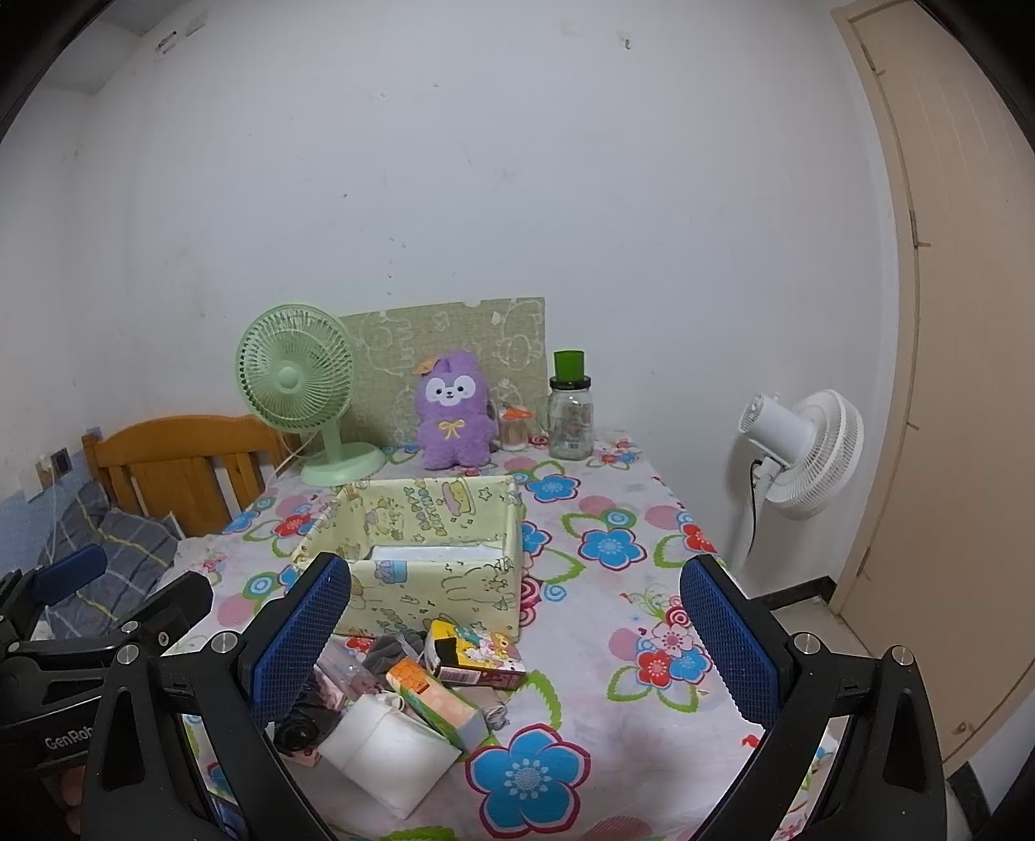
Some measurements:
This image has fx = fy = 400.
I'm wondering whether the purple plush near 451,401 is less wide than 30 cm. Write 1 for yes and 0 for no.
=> 1
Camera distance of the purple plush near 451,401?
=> About 68.9 cm.
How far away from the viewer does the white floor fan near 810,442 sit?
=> About 63.4 cm.
